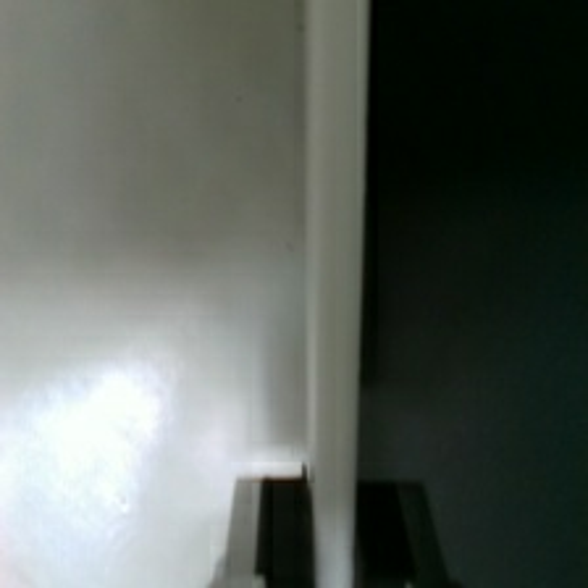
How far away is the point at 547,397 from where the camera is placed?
117 mm

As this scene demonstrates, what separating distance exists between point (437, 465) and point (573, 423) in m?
0.04

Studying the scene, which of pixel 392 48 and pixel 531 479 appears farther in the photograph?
pixel 531 479

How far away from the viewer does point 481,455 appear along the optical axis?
0.12 m

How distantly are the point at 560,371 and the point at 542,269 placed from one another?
0.02 metres

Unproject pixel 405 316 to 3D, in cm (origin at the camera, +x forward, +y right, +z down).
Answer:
(11.0, 2.8, 0.4)

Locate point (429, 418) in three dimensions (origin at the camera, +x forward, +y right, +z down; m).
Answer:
(0.117, 0.037, 0.020)

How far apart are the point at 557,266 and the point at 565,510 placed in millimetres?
47

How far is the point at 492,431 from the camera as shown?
11.9cm

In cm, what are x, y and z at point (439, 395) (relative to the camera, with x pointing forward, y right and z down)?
(11.5, 3.9, 1.6)

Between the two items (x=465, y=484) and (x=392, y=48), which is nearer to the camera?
(x=392, y=48)

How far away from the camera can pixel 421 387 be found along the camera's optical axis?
114 mm

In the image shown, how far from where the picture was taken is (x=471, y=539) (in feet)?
0.42

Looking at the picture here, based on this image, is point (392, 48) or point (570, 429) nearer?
point (392, 48)

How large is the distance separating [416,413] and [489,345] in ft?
0.07

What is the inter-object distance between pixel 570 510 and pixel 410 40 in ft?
0.31

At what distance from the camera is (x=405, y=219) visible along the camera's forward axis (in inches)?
4.10

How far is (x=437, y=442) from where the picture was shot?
11.9cm

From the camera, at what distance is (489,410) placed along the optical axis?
0.12 metres

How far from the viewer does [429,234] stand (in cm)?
10.5
